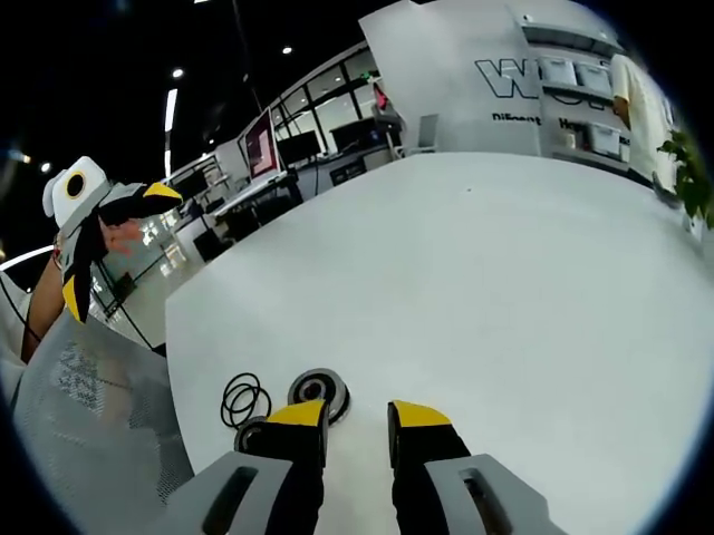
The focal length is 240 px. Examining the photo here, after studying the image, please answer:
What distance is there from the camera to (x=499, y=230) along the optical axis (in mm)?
273

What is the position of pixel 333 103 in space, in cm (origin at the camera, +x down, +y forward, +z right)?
(-302.6, 299.0, -42.4)

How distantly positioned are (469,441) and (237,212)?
12.758 ft

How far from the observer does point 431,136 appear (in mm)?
1774

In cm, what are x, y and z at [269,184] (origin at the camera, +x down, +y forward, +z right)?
(-31.8, 64.4, -27.7)

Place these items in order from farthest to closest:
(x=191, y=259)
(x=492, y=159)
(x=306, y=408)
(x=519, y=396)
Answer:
(x=191, y=259)
(x=492, y=159)
(x=519, y=396)
(x=306, y=408)

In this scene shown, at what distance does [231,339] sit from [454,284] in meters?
0.255

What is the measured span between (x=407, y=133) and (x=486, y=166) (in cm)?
192.8

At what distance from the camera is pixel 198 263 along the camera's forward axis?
10.462 feet

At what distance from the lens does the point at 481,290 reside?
0.200 metres

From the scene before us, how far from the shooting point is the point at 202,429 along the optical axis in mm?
151

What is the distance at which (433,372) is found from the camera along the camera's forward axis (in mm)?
153

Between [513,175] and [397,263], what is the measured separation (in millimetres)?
469

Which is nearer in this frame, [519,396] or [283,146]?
[519,396]

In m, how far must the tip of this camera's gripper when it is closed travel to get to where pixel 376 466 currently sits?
0.047

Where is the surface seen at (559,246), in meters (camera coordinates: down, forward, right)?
(-0.050, 0.209, 0.246)

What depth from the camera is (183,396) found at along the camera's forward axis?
0.618 ft

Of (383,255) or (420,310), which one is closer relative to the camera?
(420,310)

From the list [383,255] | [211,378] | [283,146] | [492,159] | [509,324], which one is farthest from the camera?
[283,146]

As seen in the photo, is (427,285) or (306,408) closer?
(306,408)

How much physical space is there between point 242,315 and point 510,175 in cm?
65.2

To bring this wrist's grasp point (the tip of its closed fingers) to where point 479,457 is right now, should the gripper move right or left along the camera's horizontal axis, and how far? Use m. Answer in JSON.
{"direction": "right", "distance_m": 0.032}

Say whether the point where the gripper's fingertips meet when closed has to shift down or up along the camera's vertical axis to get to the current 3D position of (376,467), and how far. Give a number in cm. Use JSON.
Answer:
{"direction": "down", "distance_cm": 4.5}

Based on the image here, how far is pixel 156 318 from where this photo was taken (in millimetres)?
2175

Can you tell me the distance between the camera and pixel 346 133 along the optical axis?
9.336 feet

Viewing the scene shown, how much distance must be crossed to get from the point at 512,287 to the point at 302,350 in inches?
8.09

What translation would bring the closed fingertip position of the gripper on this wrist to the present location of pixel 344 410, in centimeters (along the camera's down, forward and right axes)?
(1.8, 1.1, -1.3)
